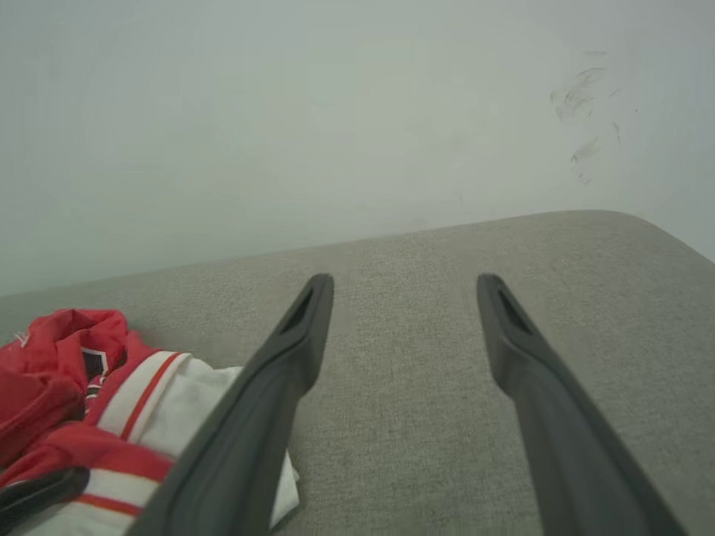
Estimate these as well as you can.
<question>What depth would a depth sensor at the camera report for the garment at (39,372)?</question>
<answer>0.25 meters</answer>
<question>Find the depth of the pale wall at (373,112).</question>
<answer>0.54 meters</answer>
<question>For my depth test, please say which of point (573,314) and point (50,78) is the farther object.</question>
<answer>point (50,78)</answer>
<question>How far off is point (538,111) from whoever took this picture?</question>
<answer>0.52 meters</answer>
